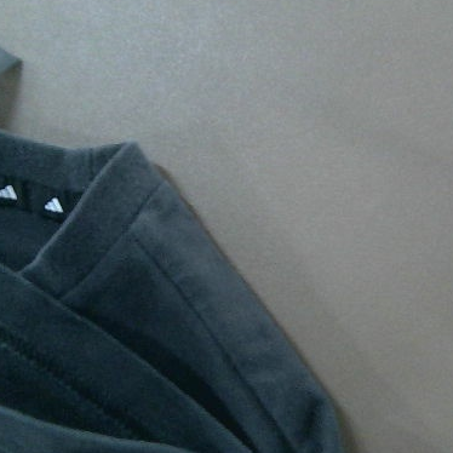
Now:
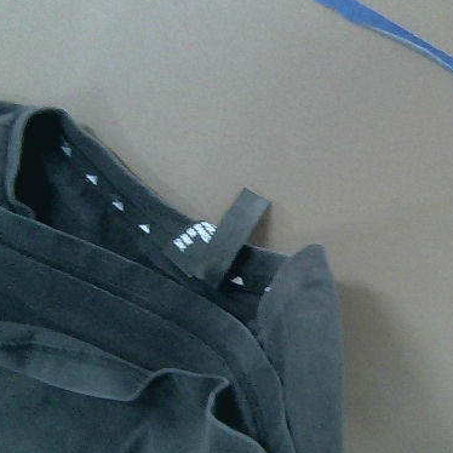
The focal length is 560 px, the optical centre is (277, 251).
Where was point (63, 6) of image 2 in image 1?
out of view
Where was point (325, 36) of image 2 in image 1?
out of view
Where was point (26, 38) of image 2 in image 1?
out of view
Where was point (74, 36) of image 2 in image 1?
out of view
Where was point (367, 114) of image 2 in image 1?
[335, 10]
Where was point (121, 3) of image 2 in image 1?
out of view
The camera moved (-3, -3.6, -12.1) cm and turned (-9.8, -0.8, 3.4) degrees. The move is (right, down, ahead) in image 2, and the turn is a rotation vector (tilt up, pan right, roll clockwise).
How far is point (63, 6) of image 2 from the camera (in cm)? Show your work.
Same point in image 1: out of view, so can't triangulate
Estimated depth ≈ 30.1 cm
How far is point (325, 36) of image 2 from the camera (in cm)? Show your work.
Same point in image 1: out of view, so can't triangulate
Estimated depth ≈ 27.8 cm
